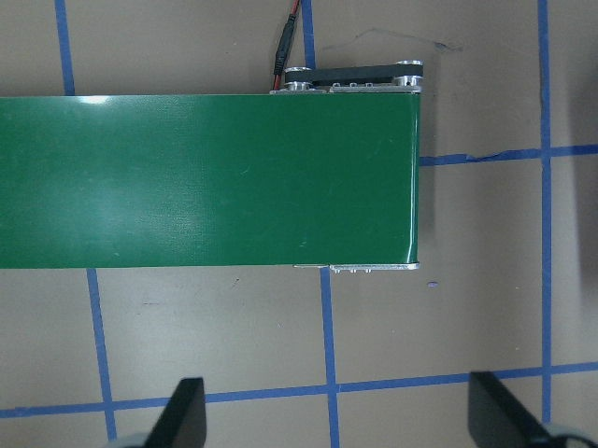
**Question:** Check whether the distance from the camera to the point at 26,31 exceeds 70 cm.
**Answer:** No.

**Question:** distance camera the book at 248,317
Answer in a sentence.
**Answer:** This photo doesn't show any book.

